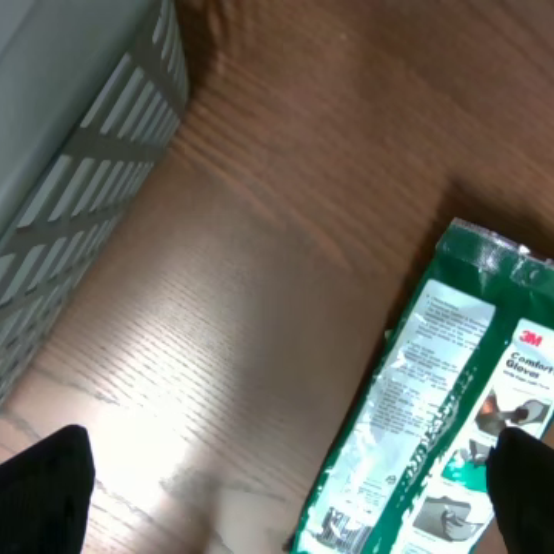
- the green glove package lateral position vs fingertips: 15.3 centimeters to the right
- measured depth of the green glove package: 34.2 centimeters
